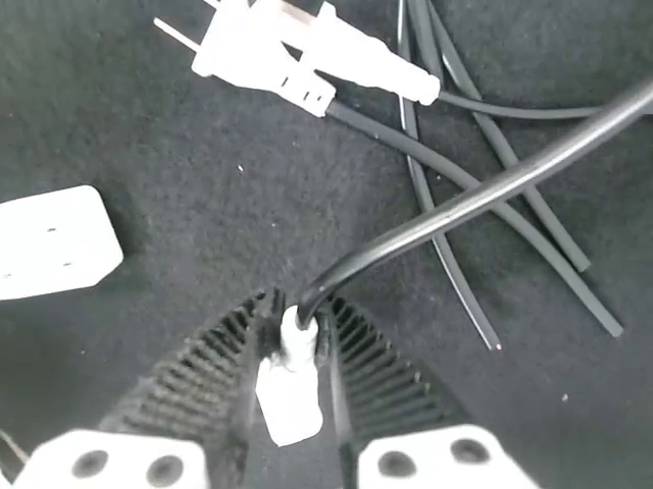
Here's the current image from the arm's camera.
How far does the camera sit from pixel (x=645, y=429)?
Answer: approx. 17.1 cm
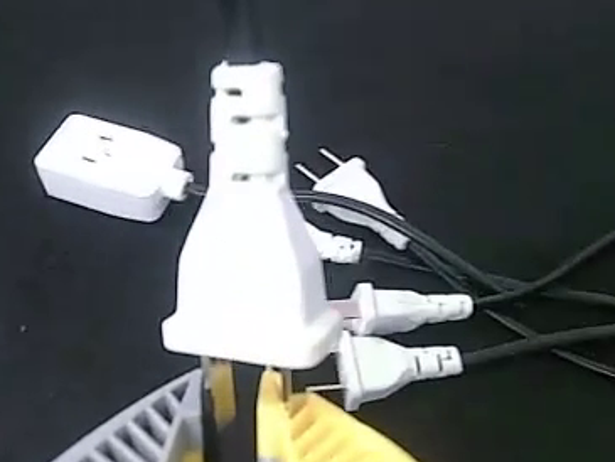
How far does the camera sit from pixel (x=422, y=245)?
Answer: approx. 26.1 cm
